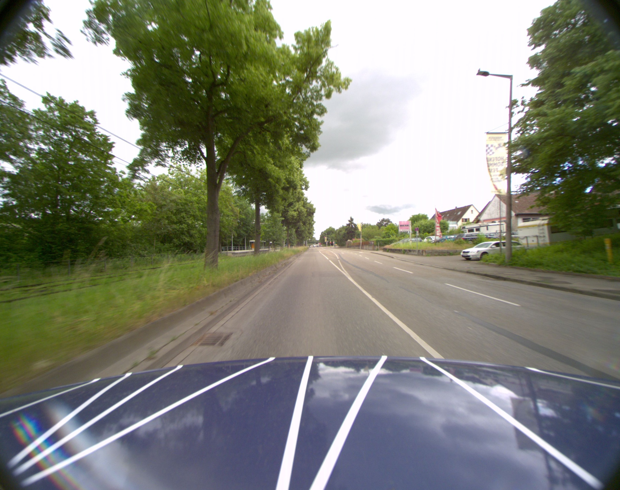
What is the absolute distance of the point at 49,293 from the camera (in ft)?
29.7

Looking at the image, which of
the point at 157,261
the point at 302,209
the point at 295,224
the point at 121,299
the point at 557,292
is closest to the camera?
the point at 121,299

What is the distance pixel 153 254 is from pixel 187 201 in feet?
30.5

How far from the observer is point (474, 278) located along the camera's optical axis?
406 inches

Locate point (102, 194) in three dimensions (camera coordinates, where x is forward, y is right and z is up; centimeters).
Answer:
(1628, -1564, 395)

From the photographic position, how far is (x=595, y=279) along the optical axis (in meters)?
8.57

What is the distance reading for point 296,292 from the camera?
7913 millimetres

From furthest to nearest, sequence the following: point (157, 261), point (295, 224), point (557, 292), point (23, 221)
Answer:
point (295, 224) → point (157, 261) → point (23, 221) → point (557, 292)

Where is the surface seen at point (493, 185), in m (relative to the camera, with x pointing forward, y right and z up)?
(13.36, 11.19, 3.81)

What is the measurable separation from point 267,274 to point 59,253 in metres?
15.7

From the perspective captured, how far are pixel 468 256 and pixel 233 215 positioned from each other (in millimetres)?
42287

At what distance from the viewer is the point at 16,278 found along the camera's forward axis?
1214cm

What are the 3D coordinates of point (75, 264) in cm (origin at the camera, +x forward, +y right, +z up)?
(1609, -1745, -128)

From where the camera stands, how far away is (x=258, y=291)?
8075 mm

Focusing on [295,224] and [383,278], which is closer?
[383,278]

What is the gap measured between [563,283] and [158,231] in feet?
109

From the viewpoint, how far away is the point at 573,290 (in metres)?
6.94

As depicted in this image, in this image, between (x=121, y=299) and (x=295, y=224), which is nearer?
(x=121, y=299)

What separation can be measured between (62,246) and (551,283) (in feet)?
90.1

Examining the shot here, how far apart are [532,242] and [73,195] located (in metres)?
33.9

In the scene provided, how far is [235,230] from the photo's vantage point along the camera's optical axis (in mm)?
58127

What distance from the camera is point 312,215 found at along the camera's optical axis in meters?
34.9

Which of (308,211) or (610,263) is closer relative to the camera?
(610,263)
